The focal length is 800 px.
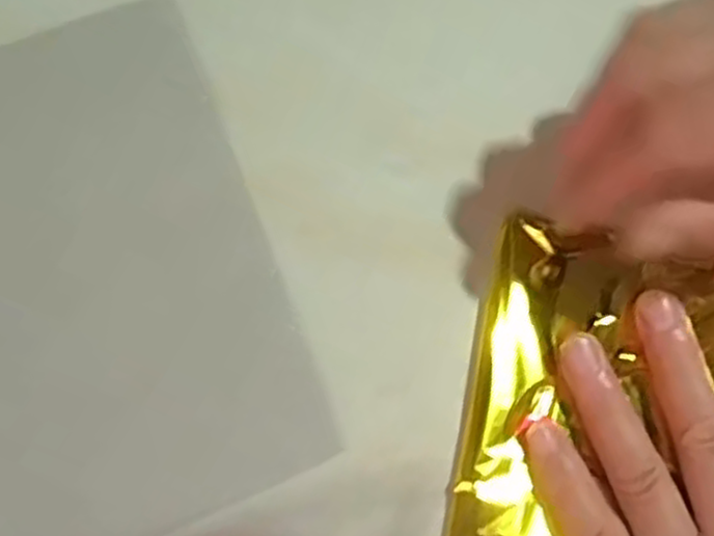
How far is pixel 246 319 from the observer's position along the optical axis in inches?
11.44

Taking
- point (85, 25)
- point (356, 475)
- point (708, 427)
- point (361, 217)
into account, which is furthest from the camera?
point (85, 25)

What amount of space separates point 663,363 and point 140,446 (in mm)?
173

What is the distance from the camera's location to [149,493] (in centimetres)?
27.3

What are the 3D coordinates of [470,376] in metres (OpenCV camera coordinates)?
(0.039, 0.037, 0.269)

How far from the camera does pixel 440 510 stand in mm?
259

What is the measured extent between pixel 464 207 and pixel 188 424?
11.9cm

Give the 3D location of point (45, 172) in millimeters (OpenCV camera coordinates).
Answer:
(-113, -35, 319)

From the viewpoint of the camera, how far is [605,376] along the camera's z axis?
0.25m

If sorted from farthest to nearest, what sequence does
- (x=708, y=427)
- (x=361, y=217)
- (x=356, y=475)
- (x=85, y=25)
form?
(x=85, y=25)
(x=361, y=217)
(x=356, y=475)
(x=708, y=427)

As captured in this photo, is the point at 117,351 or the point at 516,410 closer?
the point at 516,410

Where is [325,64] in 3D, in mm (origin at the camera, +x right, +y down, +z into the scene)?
(-11, -78, 314)

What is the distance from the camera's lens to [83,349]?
29.6cm

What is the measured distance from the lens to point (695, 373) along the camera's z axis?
248 mm

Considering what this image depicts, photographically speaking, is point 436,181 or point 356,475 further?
point 436,181

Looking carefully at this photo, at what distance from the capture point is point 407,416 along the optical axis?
270 mm

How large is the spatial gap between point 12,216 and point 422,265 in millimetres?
150

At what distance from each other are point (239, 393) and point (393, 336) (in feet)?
0.18

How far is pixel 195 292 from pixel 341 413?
70mm

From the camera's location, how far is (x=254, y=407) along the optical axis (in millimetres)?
279

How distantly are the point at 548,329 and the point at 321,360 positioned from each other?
7.8 centimetres

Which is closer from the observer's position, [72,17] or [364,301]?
[364,301]

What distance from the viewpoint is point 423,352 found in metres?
0.28
